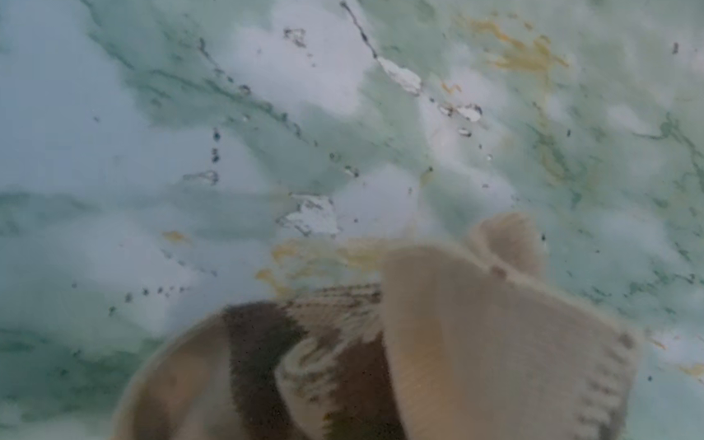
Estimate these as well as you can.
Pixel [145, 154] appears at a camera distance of 13.5 cm.
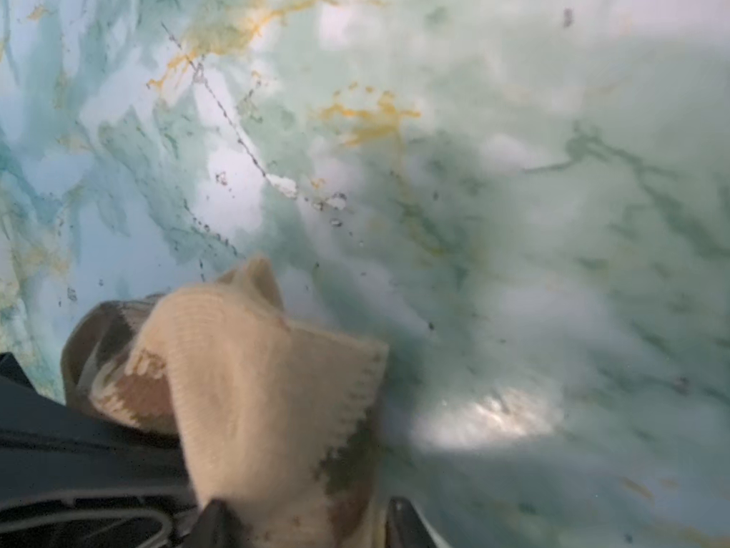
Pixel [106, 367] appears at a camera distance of 10.0 cm.
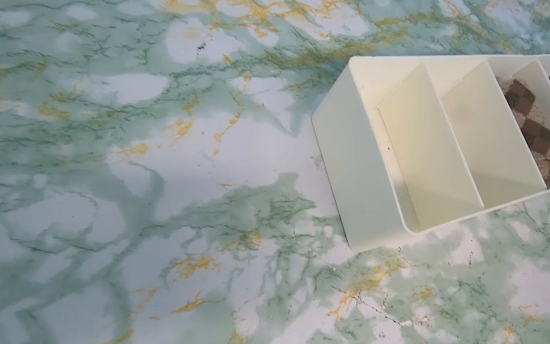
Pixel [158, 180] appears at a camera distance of 22.1 cm.
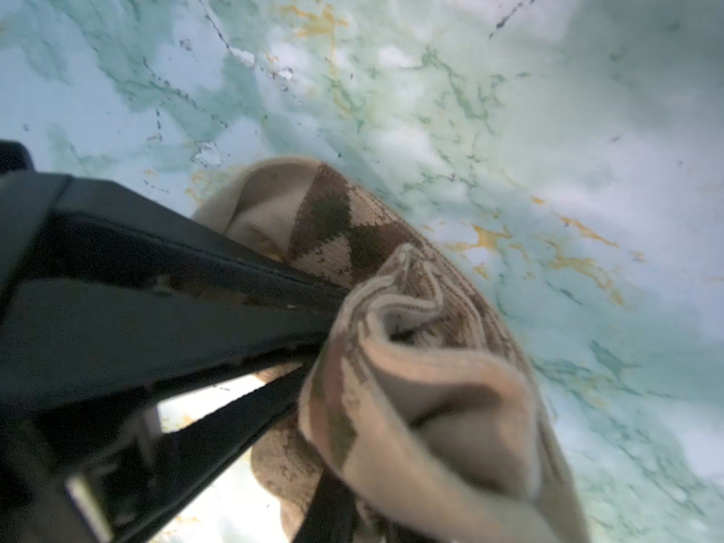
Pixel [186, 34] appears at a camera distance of 11.0 cm.
